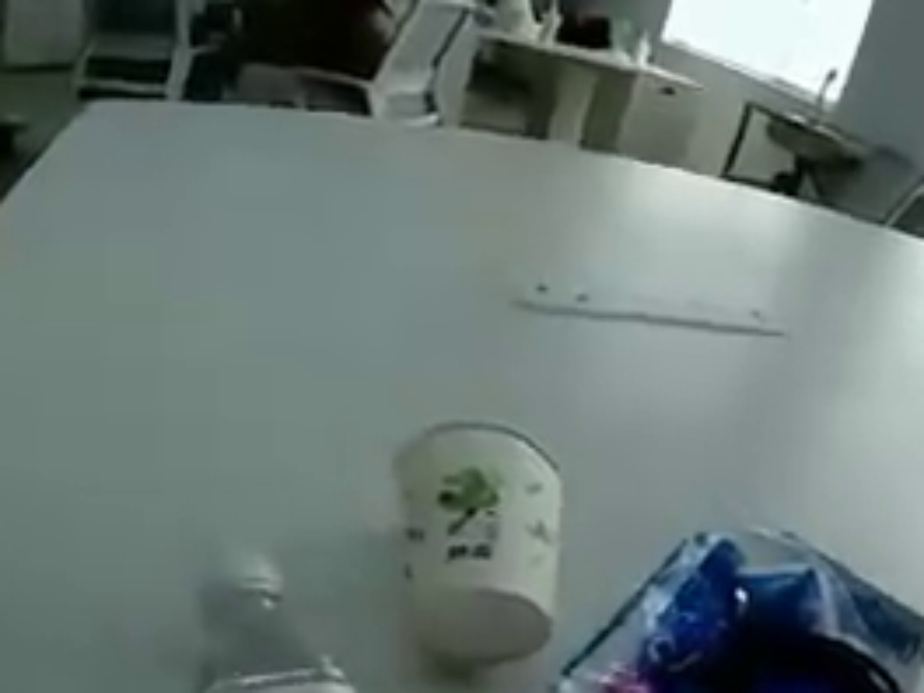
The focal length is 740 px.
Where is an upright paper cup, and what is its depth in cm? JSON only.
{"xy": [477, 533], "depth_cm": 26.0}
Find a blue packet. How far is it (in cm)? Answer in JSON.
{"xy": [733, 691], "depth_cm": 26.4}
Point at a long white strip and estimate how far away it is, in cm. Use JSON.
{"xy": [649, 313], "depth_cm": 61.4}
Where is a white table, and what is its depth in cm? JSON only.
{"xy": [236, 313], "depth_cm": 44.5}
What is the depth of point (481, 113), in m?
4.418
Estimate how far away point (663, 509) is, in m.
0.396
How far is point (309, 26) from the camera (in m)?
2.090
